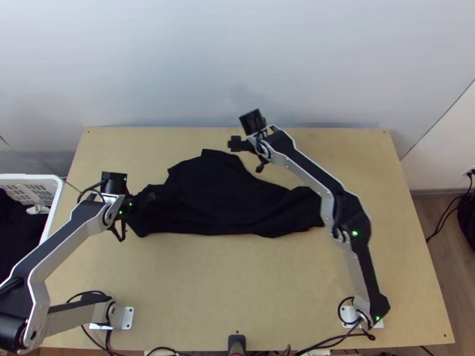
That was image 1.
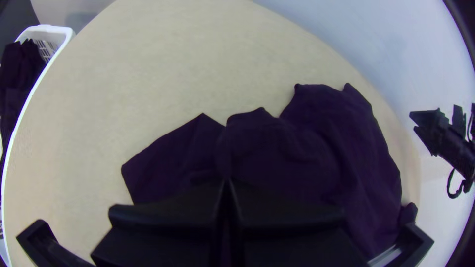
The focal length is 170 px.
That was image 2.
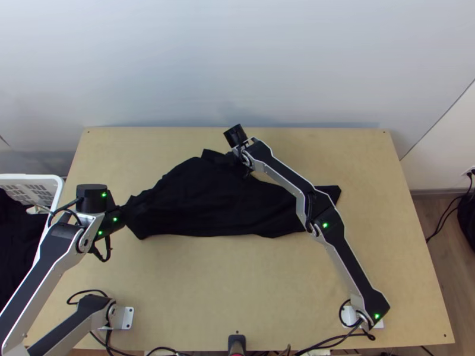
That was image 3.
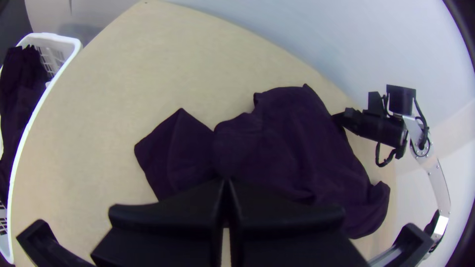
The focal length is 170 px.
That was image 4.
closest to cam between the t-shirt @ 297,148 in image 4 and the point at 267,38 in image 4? The t-shirt @ 297,148 in image 4
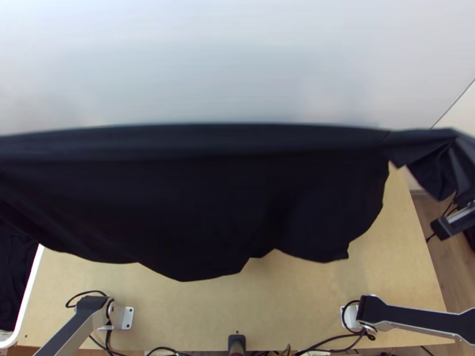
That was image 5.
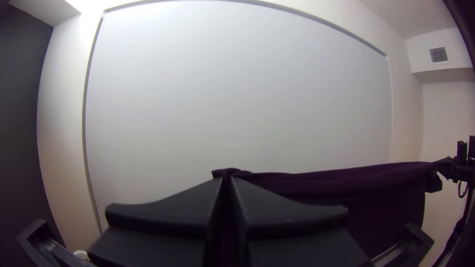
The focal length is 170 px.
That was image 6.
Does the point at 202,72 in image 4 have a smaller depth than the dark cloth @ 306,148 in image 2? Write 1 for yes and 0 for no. 0
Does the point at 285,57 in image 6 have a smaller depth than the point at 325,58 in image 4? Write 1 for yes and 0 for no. 0
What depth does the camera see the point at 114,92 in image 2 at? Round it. About 16 cm
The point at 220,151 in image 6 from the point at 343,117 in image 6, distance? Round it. About 58 cm
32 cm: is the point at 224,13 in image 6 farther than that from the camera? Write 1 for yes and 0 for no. 1
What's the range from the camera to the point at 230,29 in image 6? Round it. About 60 cm
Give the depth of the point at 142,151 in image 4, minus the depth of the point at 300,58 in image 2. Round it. -4 cm
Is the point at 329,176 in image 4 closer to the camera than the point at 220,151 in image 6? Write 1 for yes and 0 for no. 1
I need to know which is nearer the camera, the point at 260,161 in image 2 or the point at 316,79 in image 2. The point at 260,161 in image 2
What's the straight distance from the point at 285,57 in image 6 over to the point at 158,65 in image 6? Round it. About 50 cm
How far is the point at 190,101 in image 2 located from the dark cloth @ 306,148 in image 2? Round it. About 14 cm
